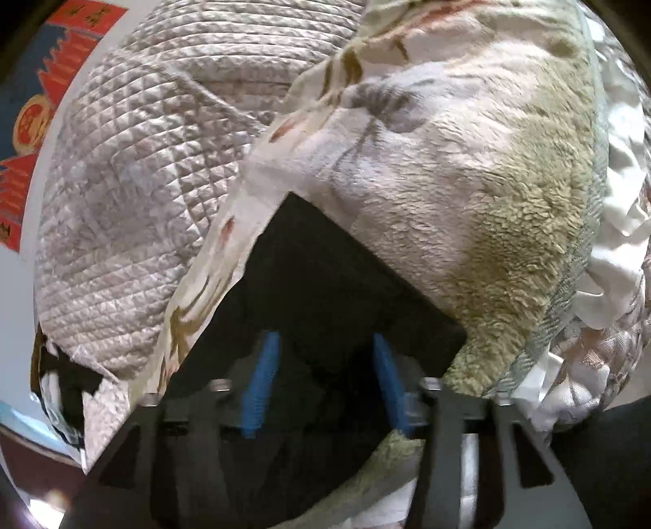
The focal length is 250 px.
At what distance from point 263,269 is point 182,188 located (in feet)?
1.191

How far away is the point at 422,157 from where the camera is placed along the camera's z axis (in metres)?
0.129

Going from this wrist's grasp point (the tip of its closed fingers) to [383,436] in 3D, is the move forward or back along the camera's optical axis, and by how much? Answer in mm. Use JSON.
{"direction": "back", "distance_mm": 25}

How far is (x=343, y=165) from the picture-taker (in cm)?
19.2

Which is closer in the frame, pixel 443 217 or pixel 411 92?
pixel 443 217

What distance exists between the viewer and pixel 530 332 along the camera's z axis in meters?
0.076

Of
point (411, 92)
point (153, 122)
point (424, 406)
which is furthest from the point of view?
point (153, 122)

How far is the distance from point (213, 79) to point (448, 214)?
486mm

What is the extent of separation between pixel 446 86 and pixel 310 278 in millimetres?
174

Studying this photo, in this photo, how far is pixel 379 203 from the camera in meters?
0.150

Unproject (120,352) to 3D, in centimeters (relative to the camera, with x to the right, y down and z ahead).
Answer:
(-55.9, 22.0, 49.3)

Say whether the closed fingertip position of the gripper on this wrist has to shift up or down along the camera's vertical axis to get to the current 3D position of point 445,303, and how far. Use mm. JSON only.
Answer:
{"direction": "up", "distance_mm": 21}

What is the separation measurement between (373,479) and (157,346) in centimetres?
59.5

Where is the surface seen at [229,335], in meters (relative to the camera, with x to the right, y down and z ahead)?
(-0.077, 0.052, 0.191)

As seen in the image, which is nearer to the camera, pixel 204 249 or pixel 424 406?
pixel 424 406

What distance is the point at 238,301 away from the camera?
0.658ft

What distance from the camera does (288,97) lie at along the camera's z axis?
14.72 inches

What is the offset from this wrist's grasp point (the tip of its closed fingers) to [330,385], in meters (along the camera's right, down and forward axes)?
(0.003, 0.027, 0.001)

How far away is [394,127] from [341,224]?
0.086 meters

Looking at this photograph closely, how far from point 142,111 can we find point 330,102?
344mm

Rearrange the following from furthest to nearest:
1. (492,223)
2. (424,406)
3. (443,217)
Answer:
(443,217) > (492,223) > (424,406)

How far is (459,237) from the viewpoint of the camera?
10.8cm

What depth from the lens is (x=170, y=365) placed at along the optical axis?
1.155 ft

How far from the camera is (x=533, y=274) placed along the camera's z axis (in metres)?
0.077

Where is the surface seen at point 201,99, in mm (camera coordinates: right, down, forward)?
(-231, -327, 349)

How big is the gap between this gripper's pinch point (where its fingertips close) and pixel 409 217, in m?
0.082

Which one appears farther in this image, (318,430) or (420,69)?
(420,69)
